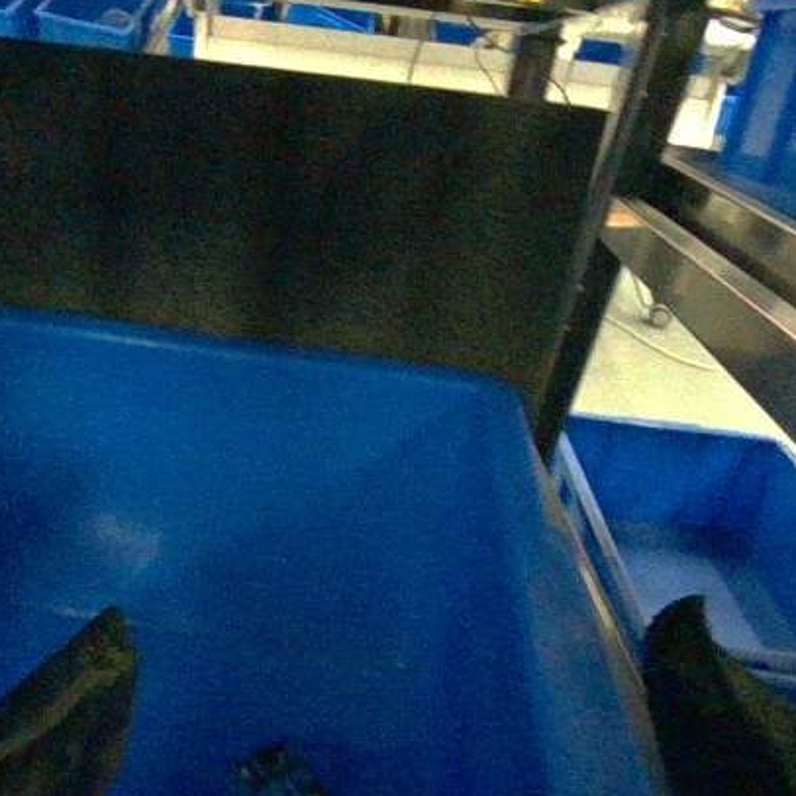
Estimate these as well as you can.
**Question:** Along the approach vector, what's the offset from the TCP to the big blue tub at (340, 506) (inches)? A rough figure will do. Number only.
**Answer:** 9

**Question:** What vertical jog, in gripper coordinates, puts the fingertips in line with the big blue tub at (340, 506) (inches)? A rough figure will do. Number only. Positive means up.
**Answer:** -5

